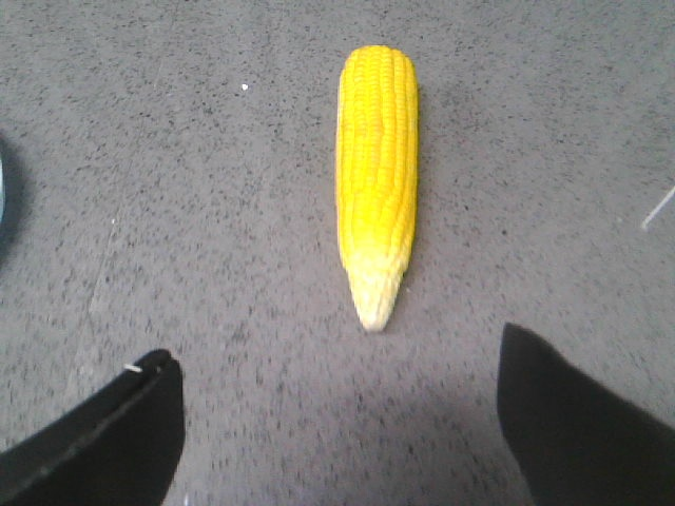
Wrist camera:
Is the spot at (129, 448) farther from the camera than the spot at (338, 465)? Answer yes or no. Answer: No
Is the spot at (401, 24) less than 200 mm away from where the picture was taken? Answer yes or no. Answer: No
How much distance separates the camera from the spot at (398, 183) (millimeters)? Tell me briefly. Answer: Roughly 282 mm from the viewpoint.
